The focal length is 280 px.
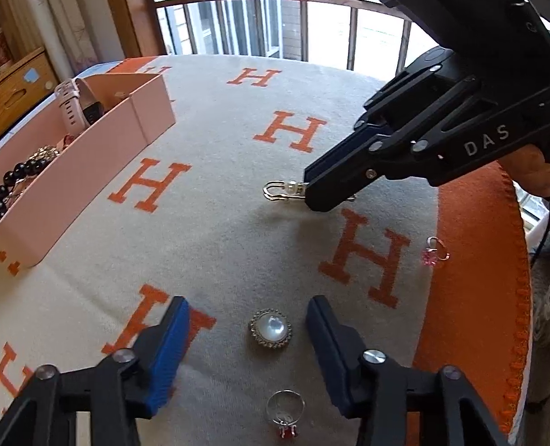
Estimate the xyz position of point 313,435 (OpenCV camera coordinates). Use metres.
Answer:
(0.019, 0.089, 0.091)

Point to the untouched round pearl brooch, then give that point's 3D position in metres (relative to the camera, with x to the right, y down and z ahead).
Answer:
[270,329], at (-0.001, 0.048, 0.118)

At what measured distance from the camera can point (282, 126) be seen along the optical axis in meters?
0.211

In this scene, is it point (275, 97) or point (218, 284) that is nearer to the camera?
point (218, 284)

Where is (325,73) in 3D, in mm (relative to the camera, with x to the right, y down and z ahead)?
(60, -168, 277)

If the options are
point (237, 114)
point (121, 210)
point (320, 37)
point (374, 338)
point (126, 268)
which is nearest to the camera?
point (374, 338)

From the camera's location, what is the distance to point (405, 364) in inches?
4.27

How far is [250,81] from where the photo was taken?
26.3 centimetres

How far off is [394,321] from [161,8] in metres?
0.944

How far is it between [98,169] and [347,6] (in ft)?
1.938

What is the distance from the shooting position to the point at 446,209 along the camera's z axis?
6.39 inches

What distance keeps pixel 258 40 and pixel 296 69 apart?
0.459 m

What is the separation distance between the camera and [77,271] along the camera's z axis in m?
0.136

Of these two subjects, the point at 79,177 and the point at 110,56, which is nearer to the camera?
the point at 79,177

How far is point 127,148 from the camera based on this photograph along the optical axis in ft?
0.606

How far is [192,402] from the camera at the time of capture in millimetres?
99

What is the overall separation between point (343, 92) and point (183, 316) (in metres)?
0.245

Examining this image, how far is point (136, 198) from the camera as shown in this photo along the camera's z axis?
0.169 metres
